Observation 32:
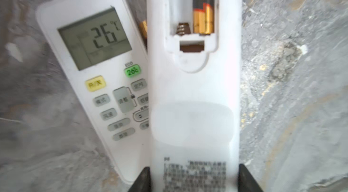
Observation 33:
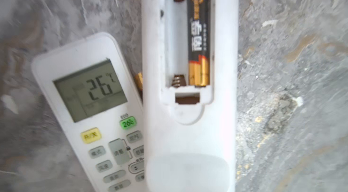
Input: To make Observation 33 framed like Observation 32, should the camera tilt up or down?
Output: down
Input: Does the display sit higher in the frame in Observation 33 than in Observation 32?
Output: no
